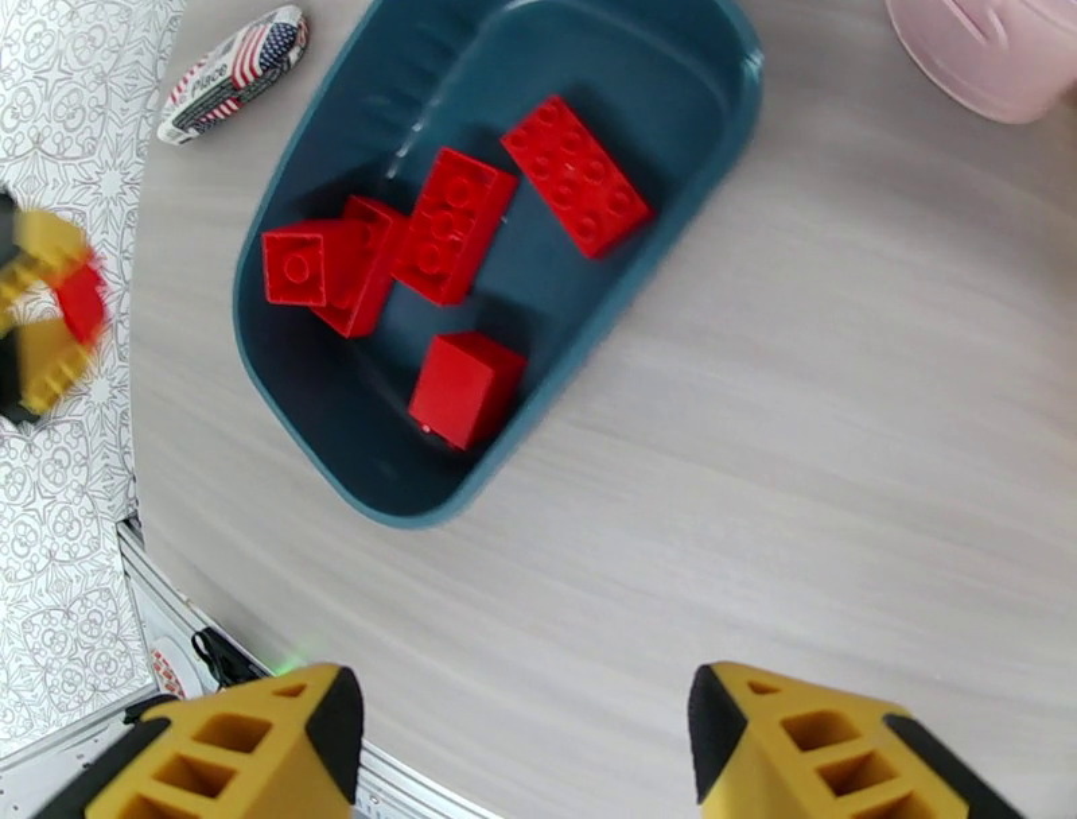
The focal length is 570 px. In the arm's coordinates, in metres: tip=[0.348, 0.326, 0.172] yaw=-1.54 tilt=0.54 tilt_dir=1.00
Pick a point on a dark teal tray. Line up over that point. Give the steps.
Dark teal tray: pixel (660, 74)
Spot straight below the gripper: (707, 472)
Offset right in the picture ≈ -0.016 m
Offset up in the picture ≈ 0.166 m
Picture right, in the arm's axes = (cos(yaw), sin(yaw)) = (cos(-1.54), sin(-1.54)) = (0.031, -1.000)
Picture up, in the arm's axes = (-sin(yaw), cos(yaw)) = (1.000, 0.031)
Move = offset right × picture right + offset up × picture up = -0.016 × (0.031, -1.000) + 0.166 × (1.000, 0.031) = (0.166, 0.021) m
Goal = tip + move = (0.348, 0.326) + (0.166, 0.021) = (0.514, 0.347) m
Distance to move = √(0.166² + 0.021²) = 0.167 m
Lined up before moving (within 0.02 m)? 0.167 ≥ 0.02, so no
